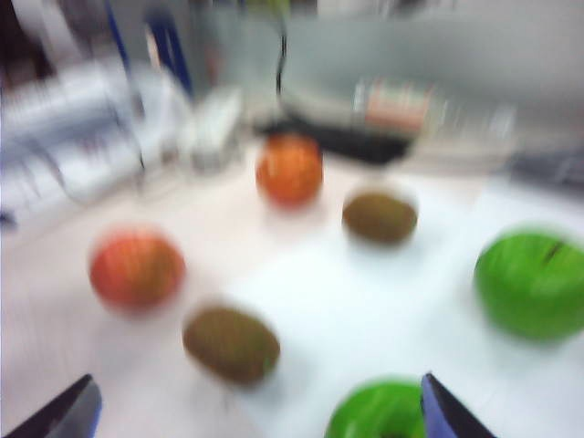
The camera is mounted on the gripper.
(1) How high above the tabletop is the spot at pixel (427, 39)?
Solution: 12.0 cm
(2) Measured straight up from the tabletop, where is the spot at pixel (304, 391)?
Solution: 0.0 cm
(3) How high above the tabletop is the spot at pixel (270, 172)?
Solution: 5.3 cm
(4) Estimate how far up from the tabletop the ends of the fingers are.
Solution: 18.1 cm
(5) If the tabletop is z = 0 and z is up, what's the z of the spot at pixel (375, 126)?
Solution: 2.2 cm
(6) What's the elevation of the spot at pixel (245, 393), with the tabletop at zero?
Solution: 0.0 cm
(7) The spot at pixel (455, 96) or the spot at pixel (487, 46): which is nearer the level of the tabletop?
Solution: The spot at pixel (455, 96)
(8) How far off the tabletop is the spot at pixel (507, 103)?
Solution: 5.0 cm
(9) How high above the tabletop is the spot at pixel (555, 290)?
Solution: 5.7 cm
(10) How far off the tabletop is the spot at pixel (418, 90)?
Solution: 5.4 cm
